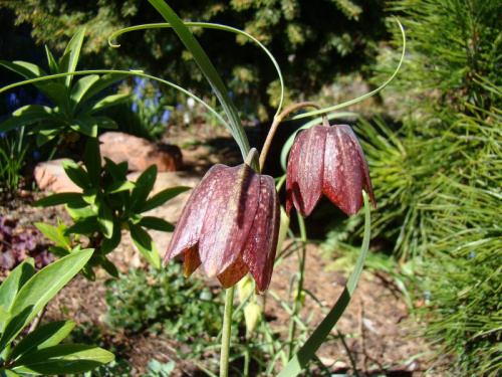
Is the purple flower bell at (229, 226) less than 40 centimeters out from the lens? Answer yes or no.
yes
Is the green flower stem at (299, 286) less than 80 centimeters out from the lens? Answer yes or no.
yes
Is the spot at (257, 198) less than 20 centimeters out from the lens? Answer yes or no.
no
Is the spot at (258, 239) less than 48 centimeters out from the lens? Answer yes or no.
yes
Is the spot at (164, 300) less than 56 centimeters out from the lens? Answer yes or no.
yes
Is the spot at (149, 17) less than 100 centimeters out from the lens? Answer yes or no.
yes
